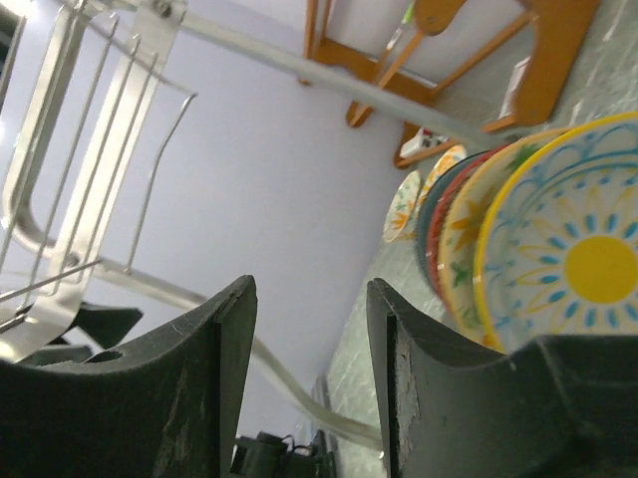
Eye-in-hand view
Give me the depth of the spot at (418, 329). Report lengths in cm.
approx. 9.2 cm
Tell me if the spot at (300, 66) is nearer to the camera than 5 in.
no
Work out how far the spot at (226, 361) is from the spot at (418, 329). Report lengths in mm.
approx. 50 mm
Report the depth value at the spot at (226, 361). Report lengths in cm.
approx. 10.2 cm
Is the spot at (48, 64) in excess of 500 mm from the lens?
no
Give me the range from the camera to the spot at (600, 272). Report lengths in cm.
approx. 17.6 cm
